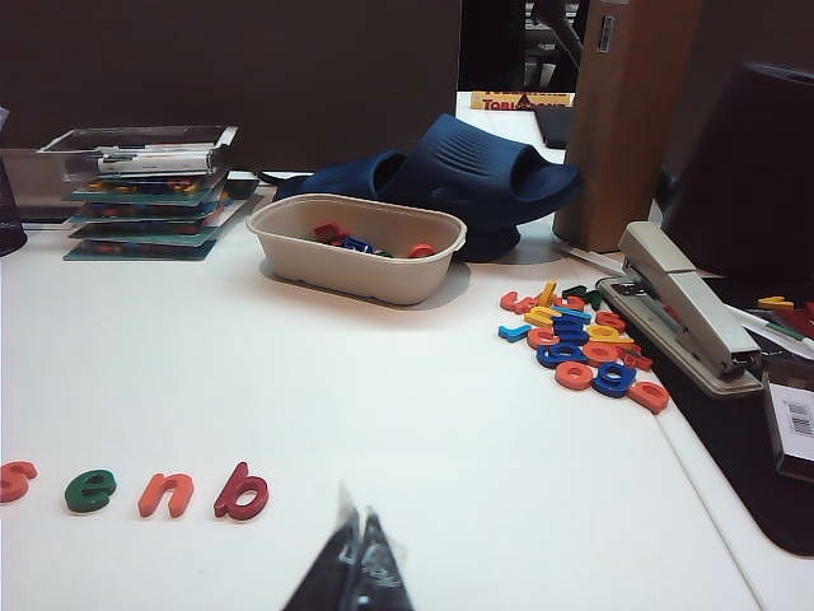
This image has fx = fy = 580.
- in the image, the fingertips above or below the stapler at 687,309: below
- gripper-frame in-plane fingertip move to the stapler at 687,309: right by 19.0 cm, then down by 12.9 cm
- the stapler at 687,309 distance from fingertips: 36.0 cm
